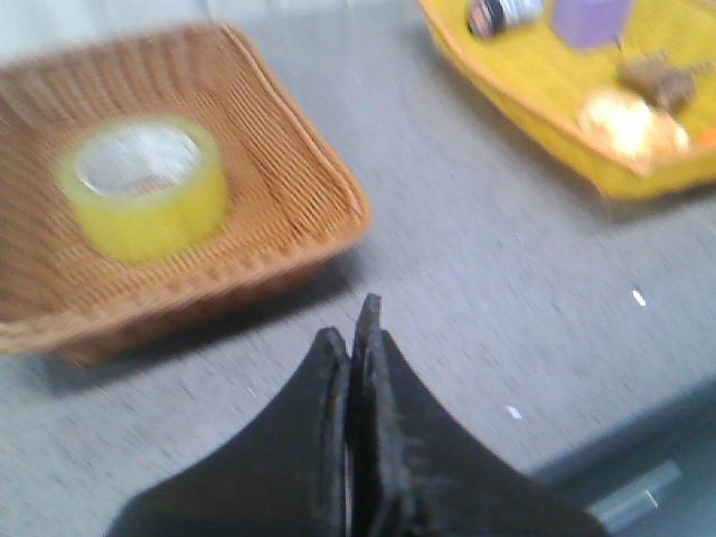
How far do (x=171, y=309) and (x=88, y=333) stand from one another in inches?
1.69

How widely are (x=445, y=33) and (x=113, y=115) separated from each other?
0.336 m

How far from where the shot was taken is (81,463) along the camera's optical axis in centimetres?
30.6

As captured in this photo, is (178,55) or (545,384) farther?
(178,55)

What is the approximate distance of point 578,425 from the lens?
12.63 inches

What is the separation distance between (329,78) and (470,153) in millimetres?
204

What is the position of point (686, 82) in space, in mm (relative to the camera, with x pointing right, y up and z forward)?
(314, 155, 530)

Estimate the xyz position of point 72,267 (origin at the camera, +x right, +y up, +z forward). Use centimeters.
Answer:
(-20.7, -1.7, 40.0)

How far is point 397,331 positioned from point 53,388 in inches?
8.57

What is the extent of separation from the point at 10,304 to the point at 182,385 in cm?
10.9

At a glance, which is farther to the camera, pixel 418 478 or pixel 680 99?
pixel 680 99

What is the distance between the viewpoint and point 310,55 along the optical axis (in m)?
0.666

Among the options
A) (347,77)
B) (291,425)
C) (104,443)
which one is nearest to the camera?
(291,425)

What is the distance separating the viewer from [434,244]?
0.430 m

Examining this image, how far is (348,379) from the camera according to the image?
105 mm

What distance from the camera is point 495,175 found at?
494mm

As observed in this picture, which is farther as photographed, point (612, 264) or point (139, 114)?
point (139, 114)

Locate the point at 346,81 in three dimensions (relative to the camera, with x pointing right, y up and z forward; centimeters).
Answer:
(-1.4, 18.4, 62.1)

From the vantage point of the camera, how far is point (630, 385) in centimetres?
34.0

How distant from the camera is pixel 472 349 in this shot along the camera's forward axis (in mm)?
359

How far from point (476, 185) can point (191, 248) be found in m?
0.246

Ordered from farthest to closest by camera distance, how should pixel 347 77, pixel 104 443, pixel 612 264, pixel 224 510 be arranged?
pixel 347 77, pixel 612 264, pixel 104 443, pixel 224 510

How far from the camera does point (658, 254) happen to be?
0.420 meters
